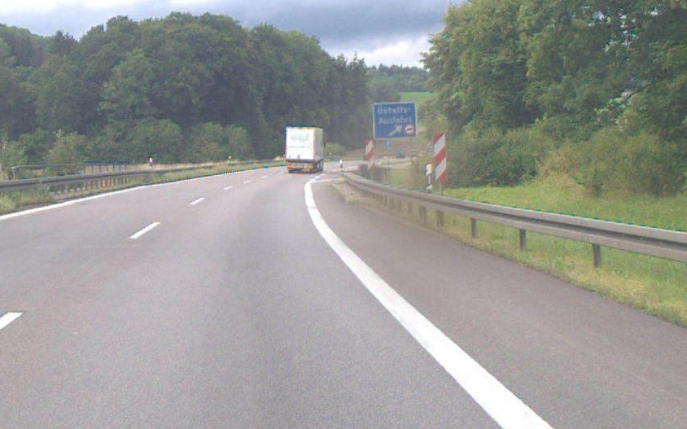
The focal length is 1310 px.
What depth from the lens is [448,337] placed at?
11555 millimetres

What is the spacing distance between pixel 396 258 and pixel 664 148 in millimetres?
18003

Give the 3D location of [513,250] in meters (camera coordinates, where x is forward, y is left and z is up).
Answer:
(20.91, -2.65, -0.53)

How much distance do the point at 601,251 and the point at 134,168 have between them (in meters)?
56.2

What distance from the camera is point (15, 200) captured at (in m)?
38.0

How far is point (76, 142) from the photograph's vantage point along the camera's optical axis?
6703 centimetres

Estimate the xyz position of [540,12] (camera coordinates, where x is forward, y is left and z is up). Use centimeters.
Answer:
(3172, -471, 462)

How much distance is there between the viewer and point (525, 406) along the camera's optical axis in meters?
8.48

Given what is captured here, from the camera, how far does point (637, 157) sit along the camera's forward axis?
36.7 meters

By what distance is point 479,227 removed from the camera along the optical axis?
91.2ft

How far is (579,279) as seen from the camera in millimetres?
16638

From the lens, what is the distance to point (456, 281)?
16.9 meters

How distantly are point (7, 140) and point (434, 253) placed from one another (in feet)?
153

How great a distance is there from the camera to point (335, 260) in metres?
20.1

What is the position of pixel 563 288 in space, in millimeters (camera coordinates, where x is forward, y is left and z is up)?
(15987, -2616, -839)
